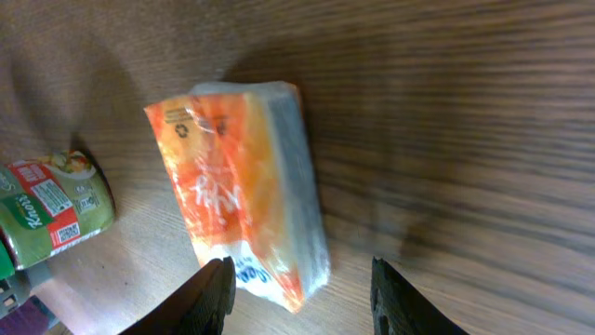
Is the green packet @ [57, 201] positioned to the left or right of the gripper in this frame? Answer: left
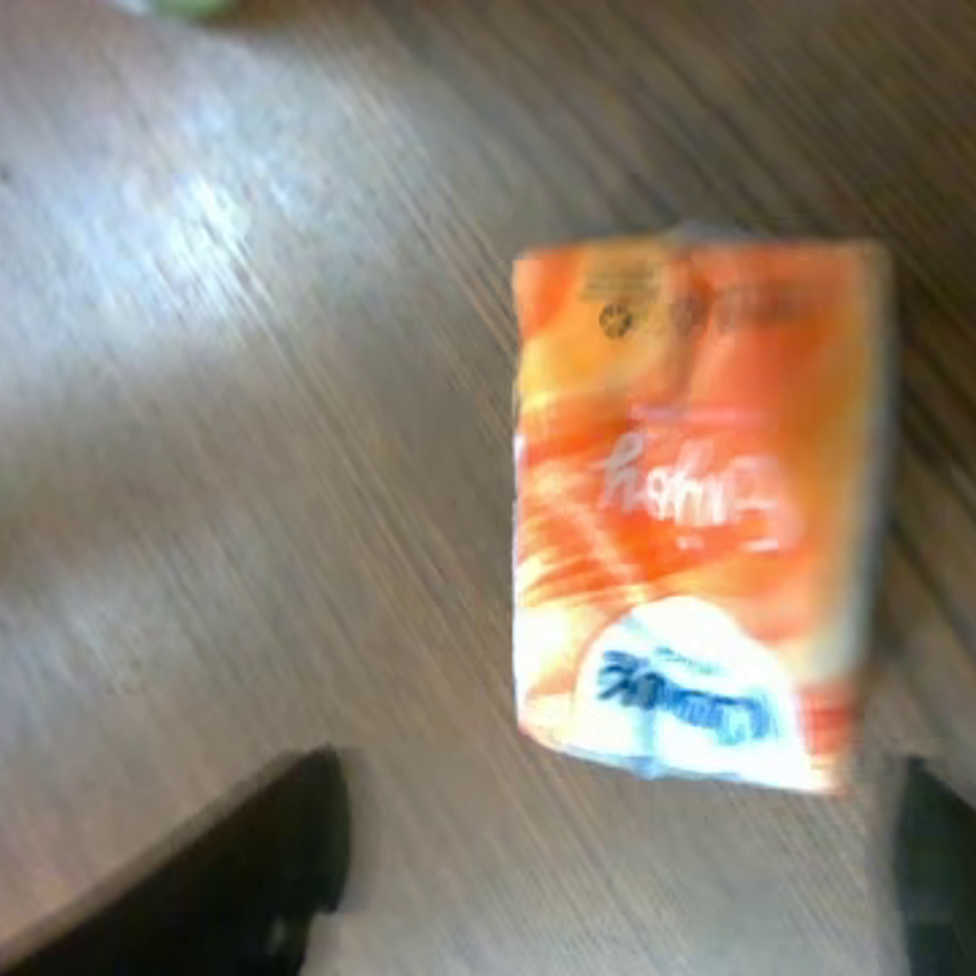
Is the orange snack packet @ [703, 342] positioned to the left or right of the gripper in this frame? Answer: right
